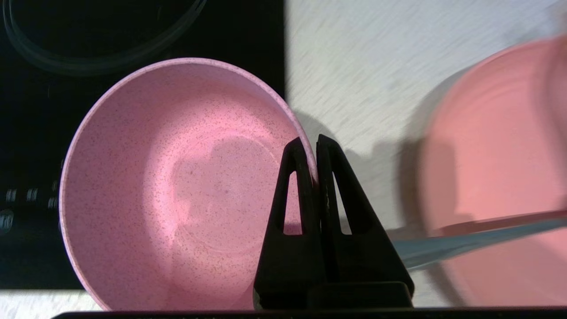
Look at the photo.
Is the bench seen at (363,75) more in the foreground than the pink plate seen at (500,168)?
No.
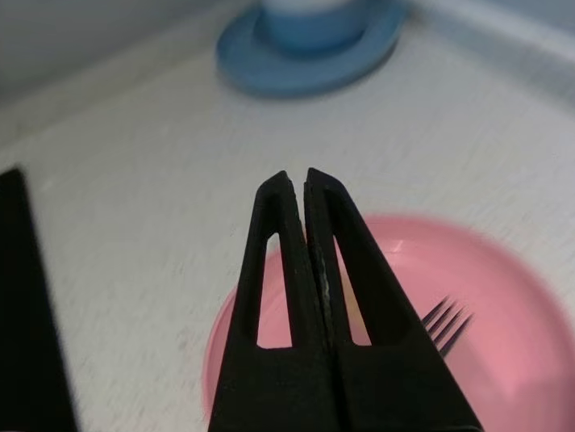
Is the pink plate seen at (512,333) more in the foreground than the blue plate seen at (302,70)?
Yes.
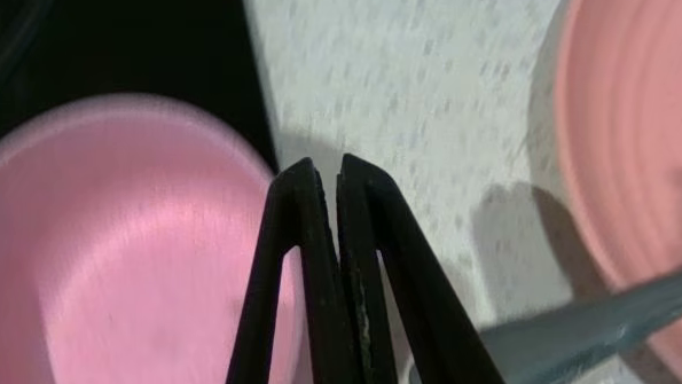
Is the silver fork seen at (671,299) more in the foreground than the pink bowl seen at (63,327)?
Yes.
